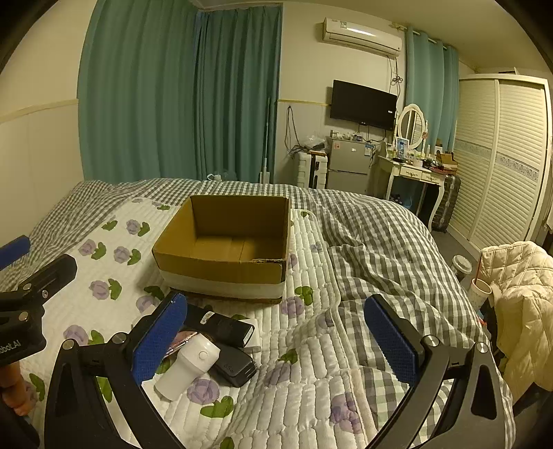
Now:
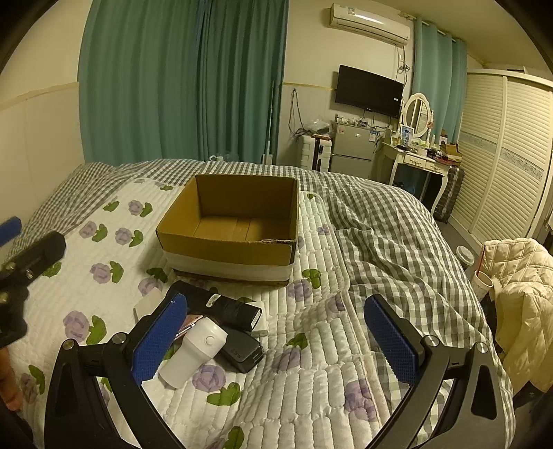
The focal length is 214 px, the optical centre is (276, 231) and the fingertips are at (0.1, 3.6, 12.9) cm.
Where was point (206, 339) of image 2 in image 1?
[199, 354]
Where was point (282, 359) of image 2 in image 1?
[273, 374]
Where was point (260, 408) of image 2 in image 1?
[250, 419]
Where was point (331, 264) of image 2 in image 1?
[323, 280]
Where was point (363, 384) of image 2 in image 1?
[349, 398]
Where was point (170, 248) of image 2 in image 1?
[166, 267]
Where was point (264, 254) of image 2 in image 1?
[256, 272]
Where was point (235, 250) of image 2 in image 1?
[228, 270]
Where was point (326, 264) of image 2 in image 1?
[318, 281]
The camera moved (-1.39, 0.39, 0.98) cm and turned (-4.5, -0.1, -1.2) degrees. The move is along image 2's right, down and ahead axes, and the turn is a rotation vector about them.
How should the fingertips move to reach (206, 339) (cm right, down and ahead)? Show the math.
In image 1: (199, 354)
Lens distortion: too large to triangulate
Depth by eye ≈ 21.1 cm
Right of the camera ≈ -8.0 cm
Down from the camera ≈ 12.2 cm
Offset = (right, down, depth) - fingertips = (-8.0, 12.2, 21.1) - (0.1, 3.6, 12.9) = (-8.1, 8.6, 8.2) cm
Between the fingers? no
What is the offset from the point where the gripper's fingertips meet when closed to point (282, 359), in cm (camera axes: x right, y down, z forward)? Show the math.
In image 1: (273, 374)
Lens distortion: too large to triangulate
Depth by eye ≈ 22.1 cm
Right of the camera ≈ 0.8 cm
Down from the camera ≈ 15.3 cm
Offset = (right, down, depth) - fingertips = (0.8, 15.3, 22.1) - (0.1, 3.6, 12.9) = (0.7, 11.7, 9.2) cm
Between the fingers? no
